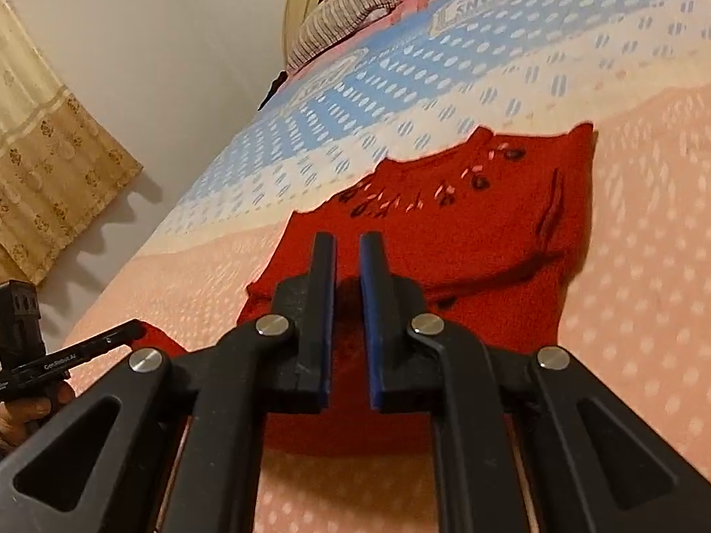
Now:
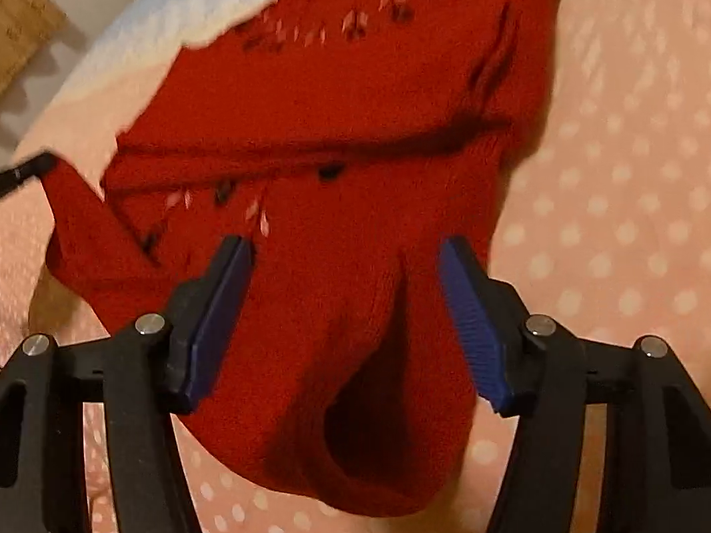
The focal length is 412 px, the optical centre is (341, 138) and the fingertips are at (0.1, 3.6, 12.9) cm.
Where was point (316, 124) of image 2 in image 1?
[424, 271]
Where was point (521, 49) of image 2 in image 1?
[568, 200]
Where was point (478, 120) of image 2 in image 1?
[543, 255]
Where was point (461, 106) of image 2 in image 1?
[531, 248]
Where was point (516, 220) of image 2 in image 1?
[569, 326]
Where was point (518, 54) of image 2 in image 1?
[567, 204]
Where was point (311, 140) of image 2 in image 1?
[421, 284]
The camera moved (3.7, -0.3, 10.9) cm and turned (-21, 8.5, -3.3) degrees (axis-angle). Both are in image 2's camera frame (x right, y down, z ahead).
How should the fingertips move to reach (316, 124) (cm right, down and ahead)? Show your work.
Same point in image 1: (424, 271)
Lens distortion: too large to triangulate
Depth ~ 25.0 cm
Right of the camera = (x - centre x) * depth / focal length = (316 - 341) * 25.0 / 412 = -1.5 cm
Down from the camera = (y - centre y) * depth / focal length = (124 - 138) * 25.0 / 412 = -0.8 cm
Offset = (right, down, depth) - fingertips = (-1.5, -0.8, 25.0) - (0.1, 3.6, 12.9) = (-1.6, -4.4, 12.1) cm
Would closing now pinch that exact spot? no
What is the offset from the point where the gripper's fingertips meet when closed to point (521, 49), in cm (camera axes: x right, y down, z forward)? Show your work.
Same point in image 1: (568, 200)
Lens distortion: too large to triangulate
Depth ~ 20.7 cm
Right of the camera ~ 9.8 cm
Down from the camera ~ -4.9 cm
Offset = (right, down, depth) - fingertips = (9.8, -4.9, 20.7) - (0.1, 3.6, 12.9) = (9.7, -8.5, 7.8) cm
Would closing now pinch that exact spot? no
